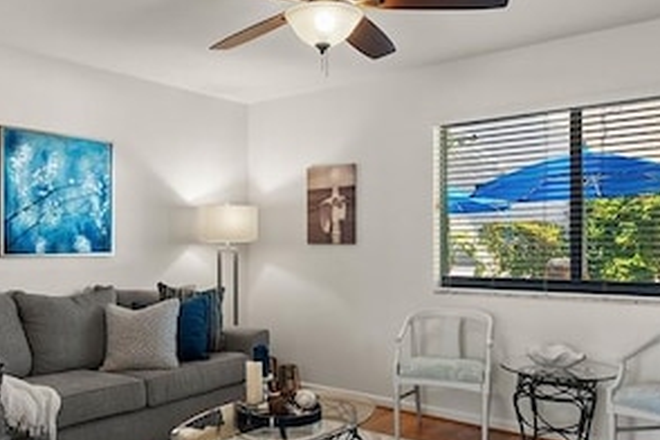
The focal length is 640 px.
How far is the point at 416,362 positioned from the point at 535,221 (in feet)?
3.89

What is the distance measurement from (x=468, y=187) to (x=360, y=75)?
1.13 meters

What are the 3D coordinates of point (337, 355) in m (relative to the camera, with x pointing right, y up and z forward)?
(0.05, -1.06, 4.91)

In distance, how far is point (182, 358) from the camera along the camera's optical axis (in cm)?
397

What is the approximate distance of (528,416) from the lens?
13.2 feet

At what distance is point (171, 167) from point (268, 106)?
1028 millimetres

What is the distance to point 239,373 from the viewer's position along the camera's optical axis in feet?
13.3

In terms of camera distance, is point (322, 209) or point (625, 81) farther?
point (322, 209)

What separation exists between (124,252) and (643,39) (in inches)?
139

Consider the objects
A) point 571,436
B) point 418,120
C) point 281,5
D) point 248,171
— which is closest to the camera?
point 281,5

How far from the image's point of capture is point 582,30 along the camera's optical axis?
3.88 metres

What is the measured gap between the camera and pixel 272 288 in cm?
531

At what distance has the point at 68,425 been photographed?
3.02 meters

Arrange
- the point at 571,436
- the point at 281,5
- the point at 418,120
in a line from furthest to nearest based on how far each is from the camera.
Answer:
the point at 418,120, the point at 571,436, the point at 281,5

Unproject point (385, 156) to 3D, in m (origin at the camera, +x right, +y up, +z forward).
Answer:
(0.38, 0.46, 4.74)

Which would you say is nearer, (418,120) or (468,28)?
(468,28)

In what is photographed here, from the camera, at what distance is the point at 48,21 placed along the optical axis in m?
3.45

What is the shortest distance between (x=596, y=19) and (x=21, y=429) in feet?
11.8

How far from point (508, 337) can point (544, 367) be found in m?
0.53

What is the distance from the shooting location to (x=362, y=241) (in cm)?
481

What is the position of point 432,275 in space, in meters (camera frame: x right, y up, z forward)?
(0.69, -0.39, 4.48)

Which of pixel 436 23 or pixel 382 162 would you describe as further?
pixel 382 162

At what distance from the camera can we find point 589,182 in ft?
13.1
